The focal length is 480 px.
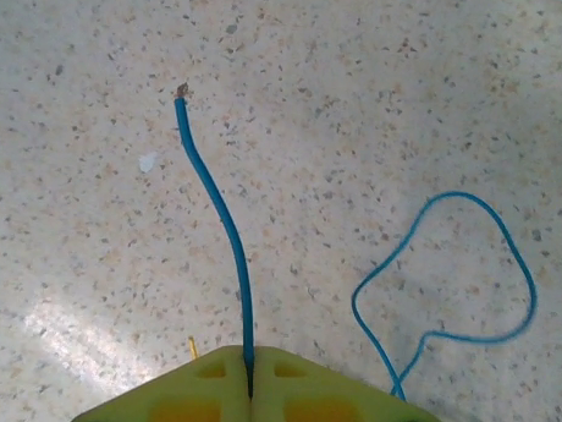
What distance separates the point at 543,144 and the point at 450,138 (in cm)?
3.5

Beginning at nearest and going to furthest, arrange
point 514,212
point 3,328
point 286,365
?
point 286,365
point 514,212
point 3,328

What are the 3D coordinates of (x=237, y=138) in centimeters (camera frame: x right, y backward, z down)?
(-1.9, -20.9, -3.2)

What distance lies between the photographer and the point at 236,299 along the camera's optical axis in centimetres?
20.9

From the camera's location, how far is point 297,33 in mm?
207

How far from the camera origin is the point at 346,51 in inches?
8.05

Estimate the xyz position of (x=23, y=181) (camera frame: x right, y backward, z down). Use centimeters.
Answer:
(-12.3, -22.0, -1.4)

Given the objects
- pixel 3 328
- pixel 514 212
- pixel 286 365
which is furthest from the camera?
pixel 3 328

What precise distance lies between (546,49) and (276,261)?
5.47 inches

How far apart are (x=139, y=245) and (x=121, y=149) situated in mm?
45

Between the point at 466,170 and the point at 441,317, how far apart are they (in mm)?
61

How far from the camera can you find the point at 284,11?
0.680 feet

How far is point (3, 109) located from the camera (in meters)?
0.221

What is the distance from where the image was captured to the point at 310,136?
0.206m

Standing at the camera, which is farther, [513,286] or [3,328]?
[3,328]

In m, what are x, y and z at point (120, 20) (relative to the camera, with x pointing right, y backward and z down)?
(-0.075, -0.215, -0.089)

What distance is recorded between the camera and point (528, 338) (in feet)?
0.649

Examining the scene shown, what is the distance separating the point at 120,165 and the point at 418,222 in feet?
0.437

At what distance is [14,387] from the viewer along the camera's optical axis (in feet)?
0.723

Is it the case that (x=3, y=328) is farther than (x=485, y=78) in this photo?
Yes

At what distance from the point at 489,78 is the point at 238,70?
104mm

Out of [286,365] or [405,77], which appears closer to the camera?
[286,365]

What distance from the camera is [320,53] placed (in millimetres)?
206
